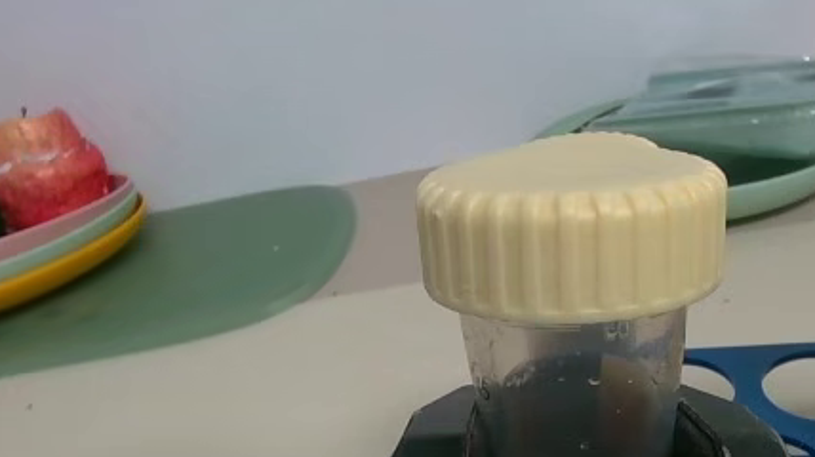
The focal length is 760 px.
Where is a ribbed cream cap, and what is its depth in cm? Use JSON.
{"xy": [577, 227], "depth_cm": 6.7}
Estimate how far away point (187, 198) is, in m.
0.53
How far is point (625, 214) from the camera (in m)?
0.07
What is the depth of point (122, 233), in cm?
44.3
